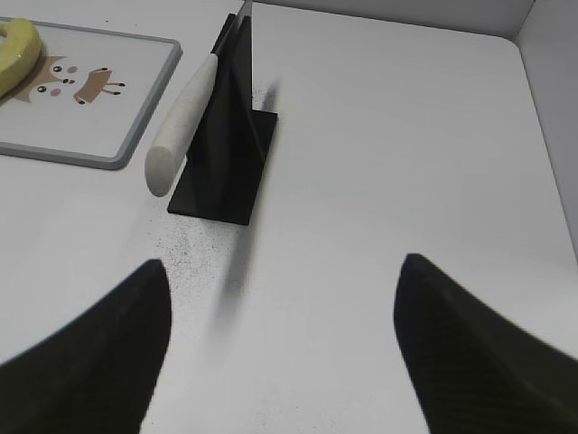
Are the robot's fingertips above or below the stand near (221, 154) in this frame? Below.
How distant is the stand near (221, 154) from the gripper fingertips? 28.3 cm.
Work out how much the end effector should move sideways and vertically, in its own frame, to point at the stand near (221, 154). Left by 5.2 cm, then down by 5.1 cm.
